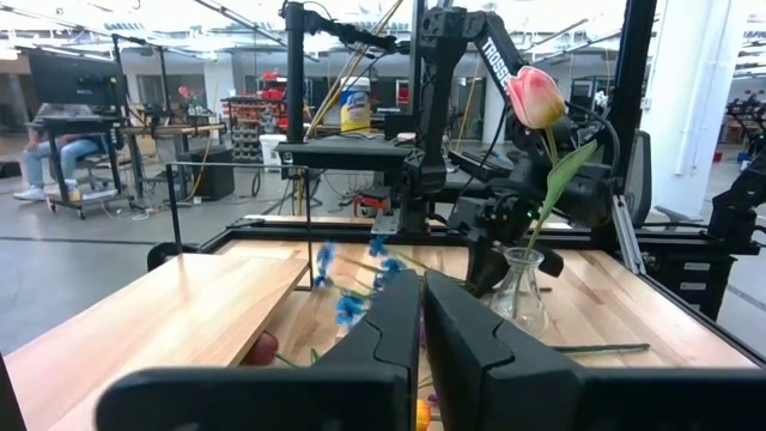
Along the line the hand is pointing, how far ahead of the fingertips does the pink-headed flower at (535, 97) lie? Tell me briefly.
Close to 389mm.
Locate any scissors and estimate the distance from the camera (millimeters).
This photo doesn't show any scissors.
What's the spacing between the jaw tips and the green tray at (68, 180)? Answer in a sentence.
I can't find the green tray in this picture.
